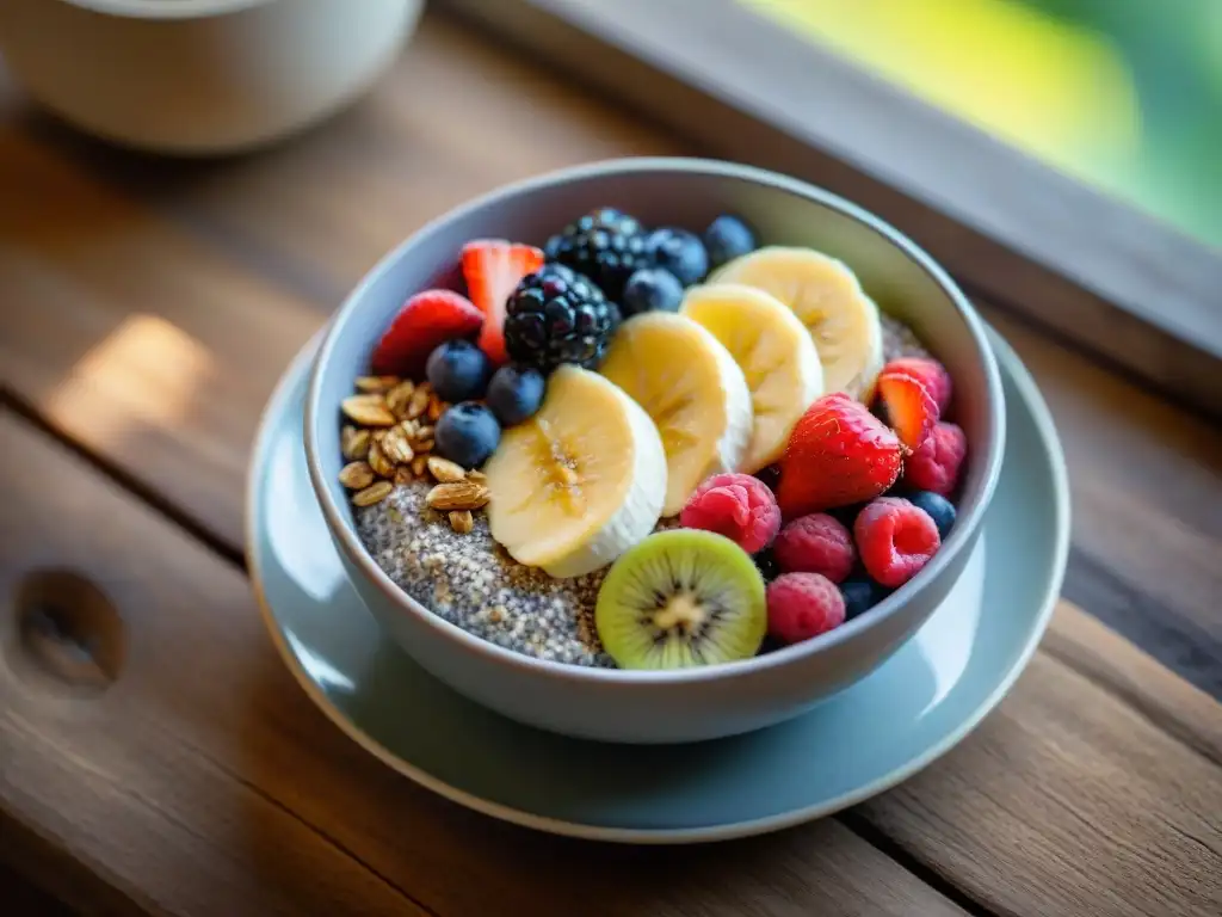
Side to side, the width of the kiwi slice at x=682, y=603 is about 3.6cm.
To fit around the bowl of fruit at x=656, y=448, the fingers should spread 15.7cm.
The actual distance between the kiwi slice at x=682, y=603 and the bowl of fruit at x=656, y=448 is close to 4.2cm.
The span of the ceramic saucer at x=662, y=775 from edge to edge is 16.3cm.
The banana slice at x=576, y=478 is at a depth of 43.6cm.
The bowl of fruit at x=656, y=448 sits 43.8cm from the camera.
